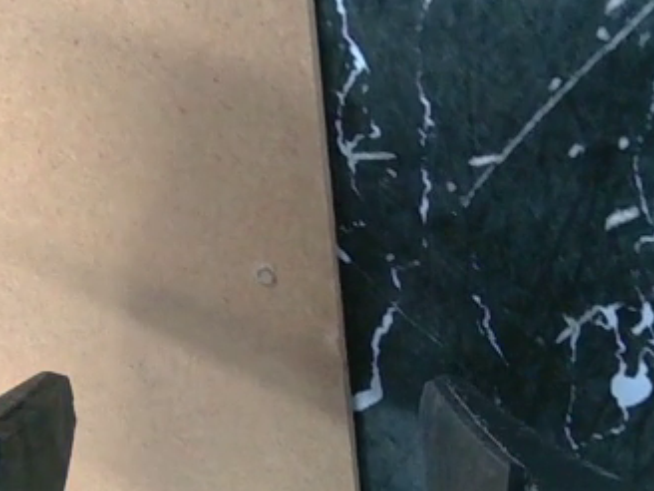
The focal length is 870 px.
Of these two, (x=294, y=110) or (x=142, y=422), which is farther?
(x=142, y=422)

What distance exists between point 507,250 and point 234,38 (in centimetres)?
5.4

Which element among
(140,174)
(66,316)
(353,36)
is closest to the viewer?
(353,36)

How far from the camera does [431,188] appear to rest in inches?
5.44

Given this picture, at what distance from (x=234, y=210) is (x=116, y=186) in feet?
0.08

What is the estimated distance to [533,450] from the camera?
0.10m

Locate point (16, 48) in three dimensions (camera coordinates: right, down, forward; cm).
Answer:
(-5.6, -3.6, 15.6)

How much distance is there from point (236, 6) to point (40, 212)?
2.45 inches

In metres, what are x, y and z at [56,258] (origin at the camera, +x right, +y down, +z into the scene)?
(-0.054, 0.003, 0.172)

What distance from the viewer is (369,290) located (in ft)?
0.49

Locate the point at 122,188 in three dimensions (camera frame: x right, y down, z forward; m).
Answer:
(-0.038, -0.010, 0.159)

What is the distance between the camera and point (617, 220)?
0.421ft

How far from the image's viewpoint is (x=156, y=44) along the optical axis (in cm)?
14.4

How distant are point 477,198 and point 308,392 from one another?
48 mm

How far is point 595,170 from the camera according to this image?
127mm

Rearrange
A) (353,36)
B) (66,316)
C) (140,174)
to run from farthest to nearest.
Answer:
(66,316), (140,174), (353,36)

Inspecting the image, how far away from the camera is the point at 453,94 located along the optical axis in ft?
0.43

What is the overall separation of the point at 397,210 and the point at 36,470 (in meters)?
0.07

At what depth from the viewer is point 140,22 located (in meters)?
0.14

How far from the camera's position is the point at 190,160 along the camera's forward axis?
5.91 inches

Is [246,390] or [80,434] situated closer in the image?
[246,390]

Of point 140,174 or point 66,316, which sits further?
point 66,316

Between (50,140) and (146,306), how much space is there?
3.6 cm
